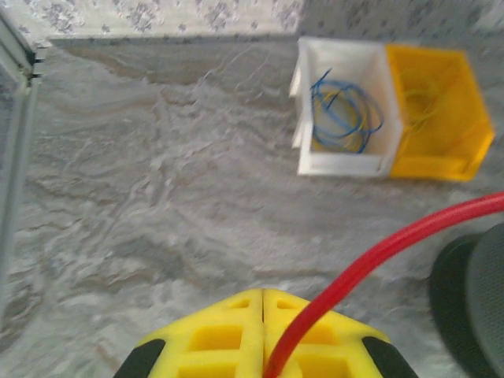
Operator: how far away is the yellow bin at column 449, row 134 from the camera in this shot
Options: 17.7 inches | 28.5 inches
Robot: 17.7 inches
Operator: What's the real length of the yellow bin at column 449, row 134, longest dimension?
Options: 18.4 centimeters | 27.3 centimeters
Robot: 18.4 centimeters
